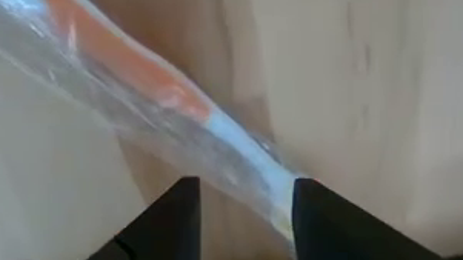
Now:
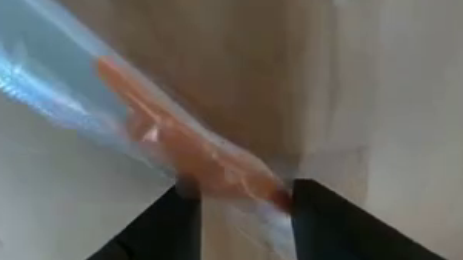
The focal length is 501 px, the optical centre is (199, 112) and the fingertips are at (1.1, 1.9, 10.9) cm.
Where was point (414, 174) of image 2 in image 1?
[310, 119]
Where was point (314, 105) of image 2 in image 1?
[214, 55]
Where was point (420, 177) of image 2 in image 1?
[316, 122]
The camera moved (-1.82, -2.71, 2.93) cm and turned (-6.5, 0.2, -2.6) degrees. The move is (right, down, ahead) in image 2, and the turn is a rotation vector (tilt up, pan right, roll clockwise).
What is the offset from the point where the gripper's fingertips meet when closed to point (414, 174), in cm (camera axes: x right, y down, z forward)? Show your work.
Match in image 1: (310, 119)
Lens distortion: small
With the camera's turn undone = (310, 119) rotated by (6.5, -0.2, 2.6) degrees = (309, 67)
Parallax in y = 67 - 174 = -107 px
Pixels from centre = 67 - 112 = -45 px
Depth = (focal length * move down - pixels from centre * move ahead) / parallax = (501 * (-2.71) - (-45) * 2.93) / (-107) = (-1357.71 - (-131.85)) / (-107) = -1225.86 / (-107) = 11.5 cm
Right of the camera = (x - centre x) * depth / focal length = (414 - 199) * 11.5 / 501 = 4.9 cm
Down from the camera = (y - centre y) * depth / focal length = (174 - 112) * 11.5 / 501 = 1.4 cm
From the fingertips = (right, down, depth) - fingertips = (4.9, 1.4, 11.5) - (1.1, 1.9, 10.9) = (3.8, -0.5, 0.6) cm
Is that point where the fingertips would close? maybe
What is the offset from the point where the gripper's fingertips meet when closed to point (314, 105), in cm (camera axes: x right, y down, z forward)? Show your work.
Match in image 1: (214, 55)
Lens distortion: small
With the camera's turn undone = (214, 55) rotated by (6.5, -0.2, 2.6) degrees = (216, -3)
Parallax in y = -3 - 105 = -108 px
Pixels from centre = -3 - 112 = -115 px
Depth = (focal length * move down - pixels from centre * move ahead) / parallax = (501 * (-2.71) - (-115) * 2.93) / (-108) = (-1357.71 - (-336.95)) / (-108) = -1020.76 / (-108) = 9.5 cm
Right of the camera = (x - centre x) * depth / focal length = (314 - 199) * 9.5 / 501 = 2.2 cm
Down from the camera = (y - centre y) * depth / focal length = (105 - 112) * 9.5 / 501 = -0.1 cm
From the fingertips = (right, down, depth) - fingertips = (2.2, -0.1, 9.5) - (1.1, 1.9, 10.9) = (1.1, -2.0, -1.4) cm
Is that point where the fingertips would close? no
